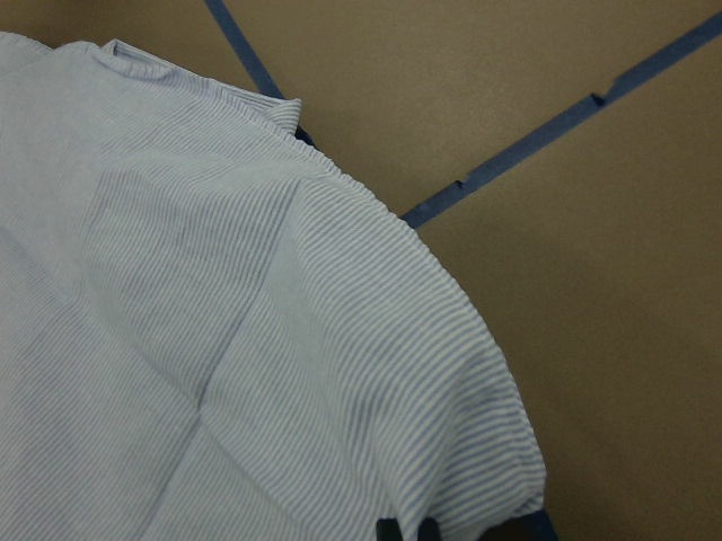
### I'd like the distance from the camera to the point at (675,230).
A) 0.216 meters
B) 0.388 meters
A

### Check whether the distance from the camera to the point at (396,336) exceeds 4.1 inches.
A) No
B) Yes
B

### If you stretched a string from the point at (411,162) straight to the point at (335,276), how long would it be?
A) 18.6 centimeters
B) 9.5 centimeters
B

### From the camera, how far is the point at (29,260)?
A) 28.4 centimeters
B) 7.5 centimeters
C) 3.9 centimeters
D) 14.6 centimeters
A

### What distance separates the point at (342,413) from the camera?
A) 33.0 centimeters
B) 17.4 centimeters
B

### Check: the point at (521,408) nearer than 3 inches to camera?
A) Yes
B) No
B

